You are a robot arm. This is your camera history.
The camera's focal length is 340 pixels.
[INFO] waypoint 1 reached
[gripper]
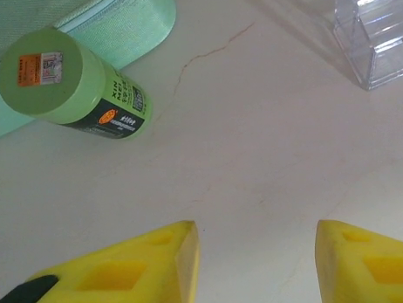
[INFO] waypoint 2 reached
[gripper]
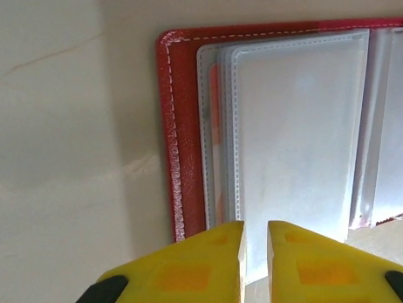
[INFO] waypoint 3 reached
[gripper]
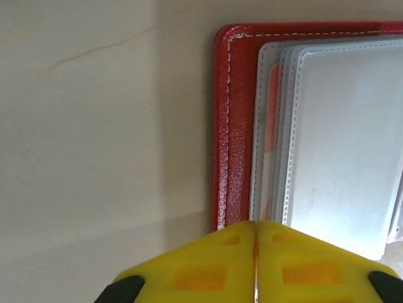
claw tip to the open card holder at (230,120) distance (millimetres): 33
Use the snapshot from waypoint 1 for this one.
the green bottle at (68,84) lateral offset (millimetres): left by 99
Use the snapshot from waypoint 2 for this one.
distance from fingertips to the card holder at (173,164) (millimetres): 36
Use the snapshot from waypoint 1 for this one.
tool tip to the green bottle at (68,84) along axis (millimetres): 99
